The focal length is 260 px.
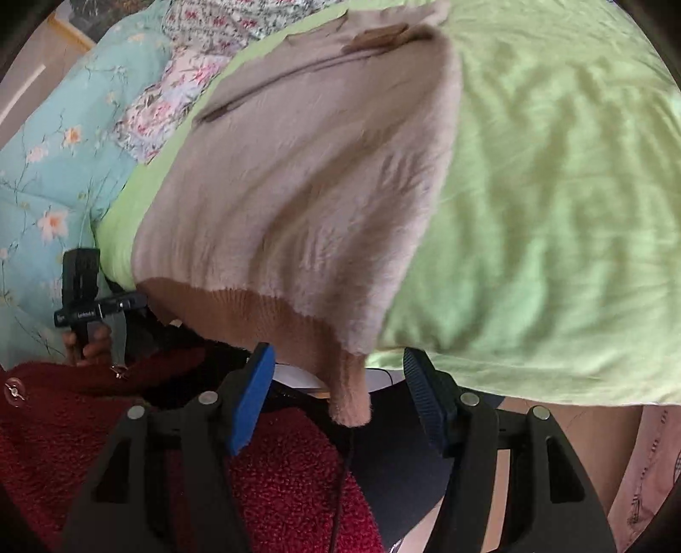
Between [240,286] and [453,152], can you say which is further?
[240,286]

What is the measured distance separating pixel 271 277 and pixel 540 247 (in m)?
0.143

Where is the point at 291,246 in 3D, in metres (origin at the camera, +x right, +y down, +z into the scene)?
(-0.025, -0.019, 0.143)

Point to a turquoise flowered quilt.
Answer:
(46,179)

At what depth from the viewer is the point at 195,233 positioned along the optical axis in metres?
0.213

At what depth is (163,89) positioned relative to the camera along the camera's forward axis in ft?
1.663

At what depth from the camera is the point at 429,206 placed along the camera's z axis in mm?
108

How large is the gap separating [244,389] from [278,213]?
0.375ft

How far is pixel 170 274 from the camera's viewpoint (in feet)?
0.773

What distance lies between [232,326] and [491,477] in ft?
0.614

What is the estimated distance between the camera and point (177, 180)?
28.1 cm

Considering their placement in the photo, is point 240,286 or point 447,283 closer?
point 447,283

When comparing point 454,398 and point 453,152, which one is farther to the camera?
point 453,152

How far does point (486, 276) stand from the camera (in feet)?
0.312

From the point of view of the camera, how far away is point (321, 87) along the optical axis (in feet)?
0.707

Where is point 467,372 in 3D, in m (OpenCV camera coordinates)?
(0.065, 0.046, 0.113)

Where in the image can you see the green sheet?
[553, 212]

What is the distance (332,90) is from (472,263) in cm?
21.4

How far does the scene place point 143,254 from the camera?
0.909ft
